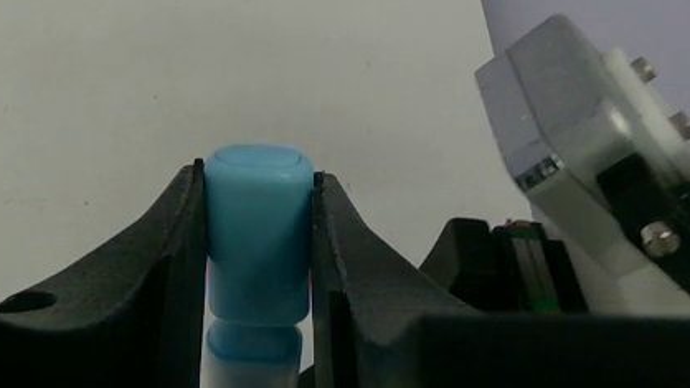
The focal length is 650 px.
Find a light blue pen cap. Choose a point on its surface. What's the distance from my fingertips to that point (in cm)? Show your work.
Where the fingertips would meet: at (265, 185), depth ≈ 14.9 cm
Light blue pen cap: at (258, 185), depth ≈ 13.2 cm
Forward = object depth - fingertip depth = 13.2 - 14.9 = -1.7 cm
Right of the fingertips ≈ -0.1 cm
Down from the fingertips ≈ -0.2 cm
Distance = sqrt(forward^2 + right^2 + down^2) = sqrt((-1.7)^2 + (-0.1)^2 + (-0.2)^2) = 1.7 cm
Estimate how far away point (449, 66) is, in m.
0.73
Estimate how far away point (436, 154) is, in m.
0.68
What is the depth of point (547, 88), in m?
0.12
